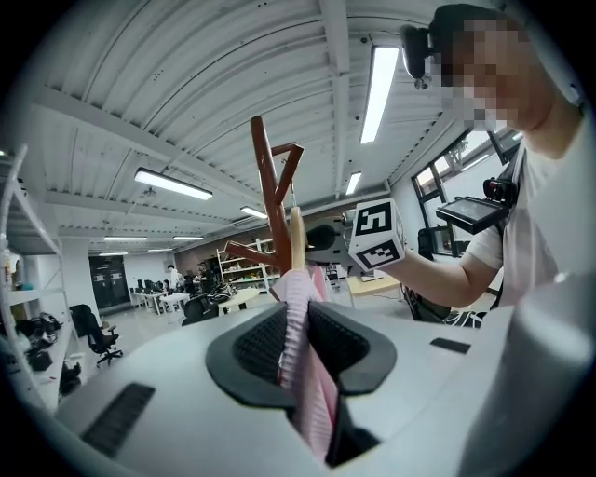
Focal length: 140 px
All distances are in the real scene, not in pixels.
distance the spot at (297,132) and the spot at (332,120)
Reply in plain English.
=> As the crow flies, the spot at (297,132) to the spot at (332,120) is 0.54 m.
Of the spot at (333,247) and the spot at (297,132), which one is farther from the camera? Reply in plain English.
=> Measured from the camera, the farther of the spot at (297,132) and the spot at (333,247) is the spot at (297,132).
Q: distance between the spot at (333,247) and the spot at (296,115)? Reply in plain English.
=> A string stretched from the spot at (333,247) to the spot at (296,115) would measure 1.98 m.
